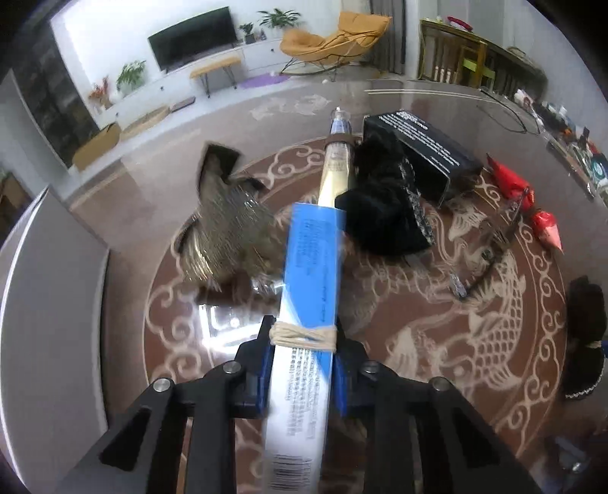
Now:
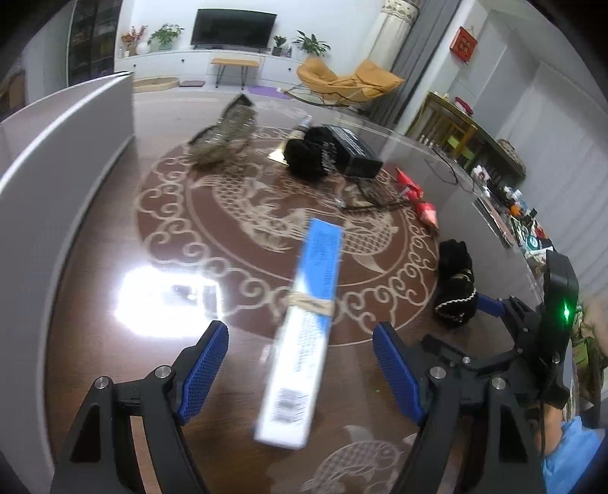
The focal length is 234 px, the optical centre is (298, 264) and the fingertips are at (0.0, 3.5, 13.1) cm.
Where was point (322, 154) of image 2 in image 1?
[406, 200]
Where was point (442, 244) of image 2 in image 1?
[573, 284]
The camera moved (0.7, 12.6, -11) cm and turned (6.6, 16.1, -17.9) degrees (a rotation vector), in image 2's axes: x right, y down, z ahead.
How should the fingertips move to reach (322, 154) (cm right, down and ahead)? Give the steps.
Same point in image 1: (406, 200)
Lens distortion: too large to triangulate
Estimated depth ≈ 25.7 cm
Right of the camera ≈ 2.8 cm
Down from the camera ≈ -13.2 cm
From the fingertips = (right, down, depth) - fingertips = (2.8, -13.2, 25.7) - (0.0, 3.5, 13.1) = (2.8, -16.7, 12.6) cm
Is that point where the fingertips would close? no
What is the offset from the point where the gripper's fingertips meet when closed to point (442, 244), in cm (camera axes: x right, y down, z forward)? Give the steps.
Same point in image 1: (573, 284)
Lens distortion: too large to triangulate
Estimated depth ≈ 23.8 cm
Right of the camera ≈ 17.0 cm
Down from the camera ≈ -2.4 cm
From the fingertips = (right, down, depth) - fingertips = (17.0, -2.4, 23.8) - (0.0, 3.5, 13.1) = (17.0, -5.9, 10.7) cm
Is that point where the fingertips would close? no
